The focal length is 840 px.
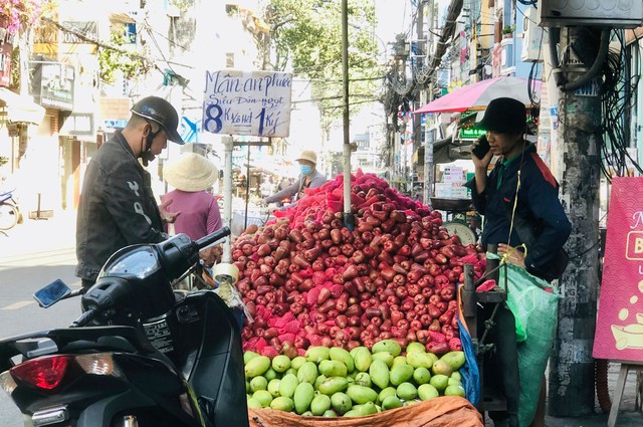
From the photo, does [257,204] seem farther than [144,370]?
Yes

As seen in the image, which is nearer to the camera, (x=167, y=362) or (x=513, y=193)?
(x=167, y=362)

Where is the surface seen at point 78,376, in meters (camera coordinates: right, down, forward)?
(-0.65, 0.44, 2.26)

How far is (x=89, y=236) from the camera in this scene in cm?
427

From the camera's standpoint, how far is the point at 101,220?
4.26 meters

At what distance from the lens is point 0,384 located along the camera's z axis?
95.4 inches

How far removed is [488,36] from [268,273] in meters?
26.4

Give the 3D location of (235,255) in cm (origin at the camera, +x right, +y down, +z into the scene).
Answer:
(-58, 29, 570)

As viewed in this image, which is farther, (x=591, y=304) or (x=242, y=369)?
(x=591, y=304)

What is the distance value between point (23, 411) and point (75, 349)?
269 mm

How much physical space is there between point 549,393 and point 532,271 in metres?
1.30

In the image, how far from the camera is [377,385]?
15.8 feet

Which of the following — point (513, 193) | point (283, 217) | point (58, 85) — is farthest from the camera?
point (58, 85)

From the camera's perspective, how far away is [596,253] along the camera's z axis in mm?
5902

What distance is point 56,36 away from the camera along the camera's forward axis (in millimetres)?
30219

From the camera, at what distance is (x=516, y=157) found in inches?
210

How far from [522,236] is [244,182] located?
11.4 metres

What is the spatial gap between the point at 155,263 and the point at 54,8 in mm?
27404

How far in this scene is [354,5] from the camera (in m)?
48.4

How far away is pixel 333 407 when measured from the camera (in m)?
4.69

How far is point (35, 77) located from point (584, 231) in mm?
25175

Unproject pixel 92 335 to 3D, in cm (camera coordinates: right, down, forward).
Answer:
(-62, 33, 229)

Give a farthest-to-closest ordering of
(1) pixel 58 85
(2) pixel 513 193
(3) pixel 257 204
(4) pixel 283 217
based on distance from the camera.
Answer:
1. (1) pixel 58 85
2. (3) pixel 257 204
3. (4) pixel 283 217
4. (2) pixel 513 193
